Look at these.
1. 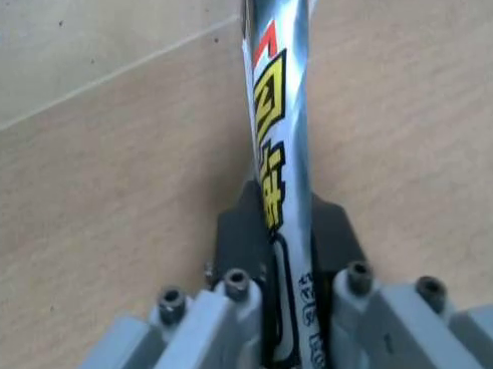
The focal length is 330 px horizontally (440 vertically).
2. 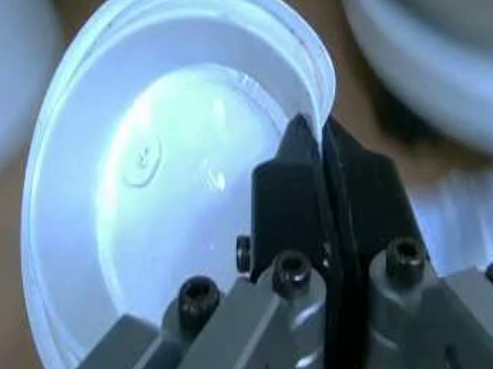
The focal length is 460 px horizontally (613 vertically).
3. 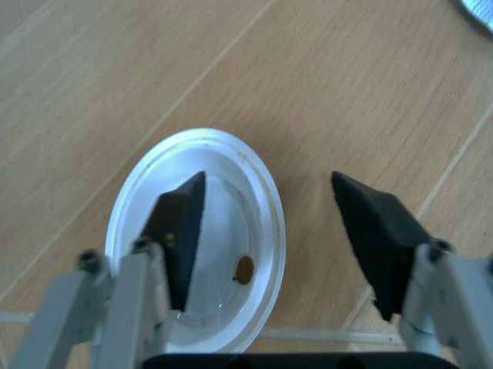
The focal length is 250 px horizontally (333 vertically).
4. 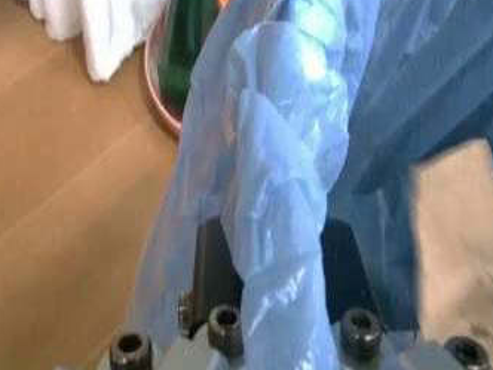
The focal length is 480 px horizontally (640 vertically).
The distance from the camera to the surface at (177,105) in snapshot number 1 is 17.3cm.
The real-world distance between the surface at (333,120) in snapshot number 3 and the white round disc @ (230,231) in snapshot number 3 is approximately 7.9cm.
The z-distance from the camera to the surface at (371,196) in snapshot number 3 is 9.0cm.
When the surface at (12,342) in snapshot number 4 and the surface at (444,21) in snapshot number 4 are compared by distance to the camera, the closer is the surface at (444,21) in snapshot number 4.
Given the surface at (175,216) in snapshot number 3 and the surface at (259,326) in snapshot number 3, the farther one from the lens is the surface at (259,326) in snapshot number 3.
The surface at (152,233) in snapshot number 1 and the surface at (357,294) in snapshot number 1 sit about 10.1cm from each other.
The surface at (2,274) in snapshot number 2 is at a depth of 51.3cm.
